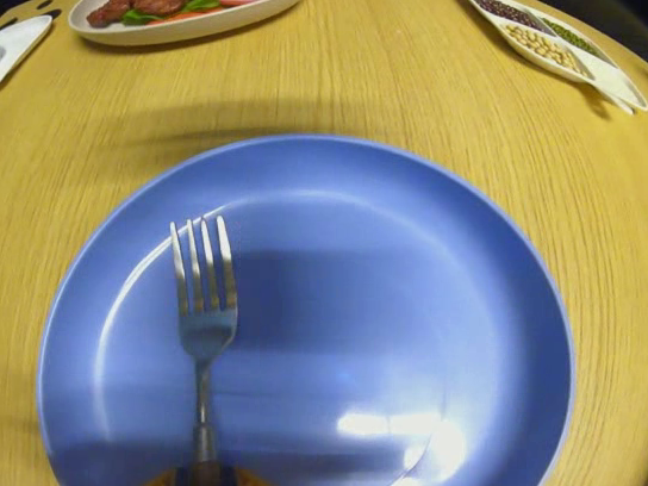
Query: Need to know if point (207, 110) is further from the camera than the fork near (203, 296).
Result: Yes
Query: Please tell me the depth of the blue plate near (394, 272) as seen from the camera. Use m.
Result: 0.151 m
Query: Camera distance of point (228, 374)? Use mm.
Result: 132 mm
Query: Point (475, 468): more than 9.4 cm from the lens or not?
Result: Yes
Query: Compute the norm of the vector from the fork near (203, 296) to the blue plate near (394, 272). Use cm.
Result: 7.5 cm
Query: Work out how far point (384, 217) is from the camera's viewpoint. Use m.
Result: 0.159 m
